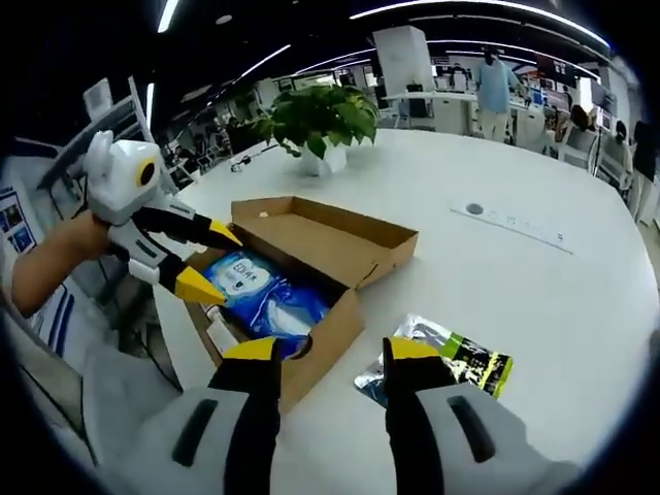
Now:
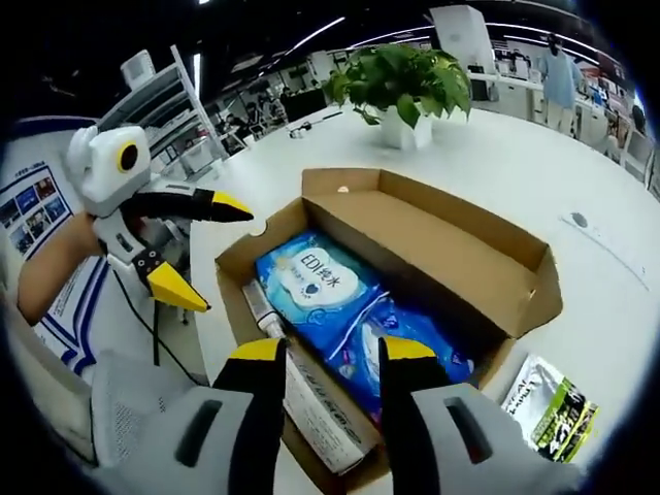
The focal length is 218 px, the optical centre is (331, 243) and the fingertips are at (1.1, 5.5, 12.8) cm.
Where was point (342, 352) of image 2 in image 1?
[257, 319]
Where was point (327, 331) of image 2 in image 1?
[248, 308]
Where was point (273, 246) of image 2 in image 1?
[214, 260]
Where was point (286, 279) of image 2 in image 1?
[222, 281]
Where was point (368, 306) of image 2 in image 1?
[272, 288]
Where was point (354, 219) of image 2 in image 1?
[269, 236]
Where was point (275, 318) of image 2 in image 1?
[217, 308]
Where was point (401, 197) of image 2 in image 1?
[308, 216]
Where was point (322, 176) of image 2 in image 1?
[247, 206]
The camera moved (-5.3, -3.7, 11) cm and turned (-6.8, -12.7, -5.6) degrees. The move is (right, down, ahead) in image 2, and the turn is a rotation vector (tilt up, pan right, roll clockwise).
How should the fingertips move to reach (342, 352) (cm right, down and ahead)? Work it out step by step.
In image 1: (257, 319)
Lens distortion: small
Corrected for the turn = (257, 319) rotated by (6.8, 12.7, 5.6) degrees = (304, 283)
Parallax in y = 283 − 352 = -69 px
Pixels from centre = 283 − 243 = 40 px
Depth = (focal length × move down − pixels from centre × move ahead) / parallax = (218 × (-3.7) − 40 × 11) / (-69) = (-806.6 − 440) / (-69) = -1246.6 / (-69) = 18.1 cm
Right of the camera ≈ 1.1 cm
Down from the camera ≈ 9.9 cm
Offset = (right, down, depth) − fingertips = (1.1, 9.9, 18.1) − (1.1, 5.5, 12.8) = (0.0, 4.4, 5.3) cm
Between the fingers? no
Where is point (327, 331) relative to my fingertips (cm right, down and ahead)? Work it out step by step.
In image 1: (248, 308)
Lens distortion: small
Corrected for the turn = (248, 308) rotated by (6.8, 12.7, 5.6) degrees = (297, 272)
Parallax in y = 272 − 331 = -59 px
Pixels from centre = 272 − 243 = 29 px
Depth = (focal length × move down − pixels from centre × move ahead) / parallax = (218 × (-3.7) − 29 × 11) / (-59) = (-806.6 − 319) / (-59) = -1125.6 / (-59) = 19.1 cm
Right of the camera ≈ -0.3 cm
Down from the camera ≈ 8.2 cm
Offset = (right, down, depth) − fingertips = (-0.3, 8.2, 19.1) − (1.1, 5.5, 12.8) = (-1.4, 2.7, 6.3) cm
Between the fingers? no
